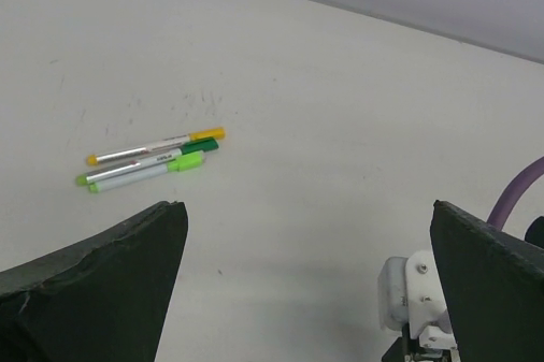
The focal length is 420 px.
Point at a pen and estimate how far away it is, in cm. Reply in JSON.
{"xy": [194, 159], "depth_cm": 43.4}
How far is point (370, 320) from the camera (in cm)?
42.4
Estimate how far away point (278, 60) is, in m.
0.56
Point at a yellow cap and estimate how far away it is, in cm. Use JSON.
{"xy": [217, 132], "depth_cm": 46.2}
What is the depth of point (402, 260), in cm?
25.8
